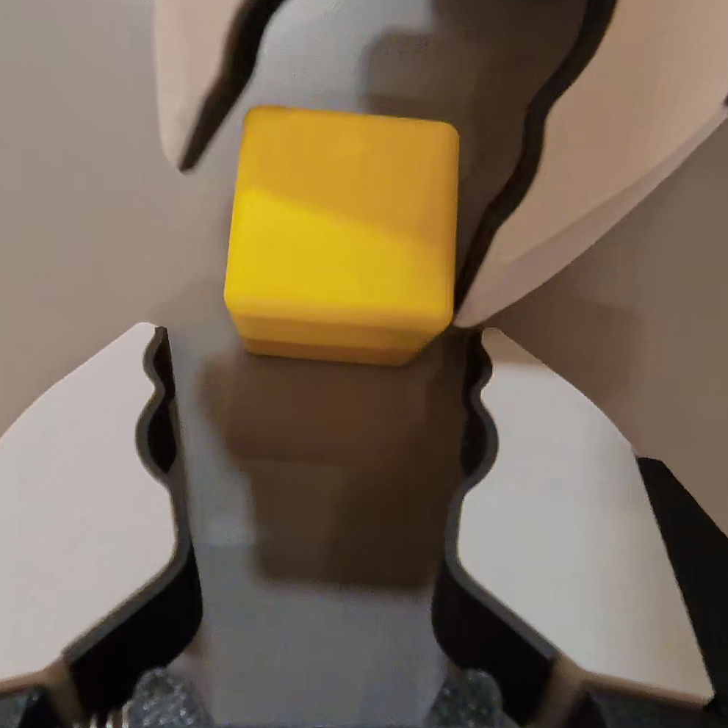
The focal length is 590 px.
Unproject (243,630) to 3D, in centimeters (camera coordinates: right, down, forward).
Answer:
(-2.8, 6.1, 13.2)

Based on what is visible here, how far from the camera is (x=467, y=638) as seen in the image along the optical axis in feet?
0.24

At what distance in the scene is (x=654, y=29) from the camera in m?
0.09

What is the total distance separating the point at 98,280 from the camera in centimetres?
14.3

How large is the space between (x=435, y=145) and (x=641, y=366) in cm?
8.2

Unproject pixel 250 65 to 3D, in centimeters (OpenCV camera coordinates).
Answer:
(-2.1, -5.4, 10.8)

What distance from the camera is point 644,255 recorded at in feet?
0.53

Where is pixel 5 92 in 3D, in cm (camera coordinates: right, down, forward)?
(-9.4, -7.0, 14.9)

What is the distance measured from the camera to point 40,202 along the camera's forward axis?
0.14 meters

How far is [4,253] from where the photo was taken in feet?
0.46

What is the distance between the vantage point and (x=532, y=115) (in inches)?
4.07

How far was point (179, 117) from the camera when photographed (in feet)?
0.36

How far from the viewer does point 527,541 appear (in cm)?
7.7
